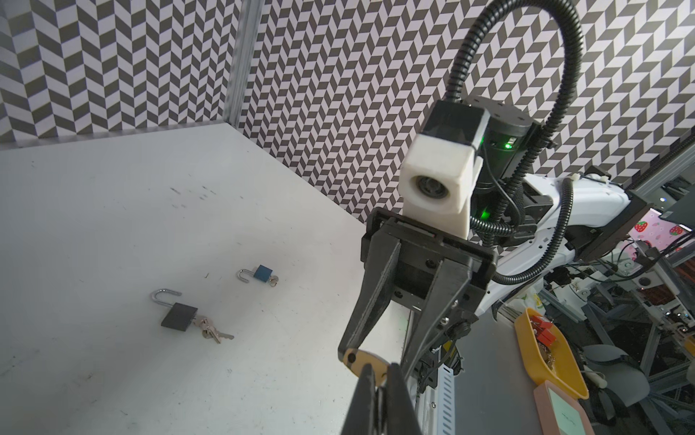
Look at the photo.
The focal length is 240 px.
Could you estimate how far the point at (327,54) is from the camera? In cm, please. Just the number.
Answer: 63.0
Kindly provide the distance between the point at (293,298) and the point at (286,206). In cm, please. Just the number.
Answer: 25.2
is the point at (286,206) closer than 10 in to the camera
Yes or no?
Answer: No.
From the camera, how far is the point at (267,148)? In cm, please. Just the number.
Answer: 79.0
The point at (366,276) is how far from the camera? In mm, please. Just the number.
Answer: 161
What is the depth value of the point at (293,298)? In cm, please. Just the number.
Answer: 44.8
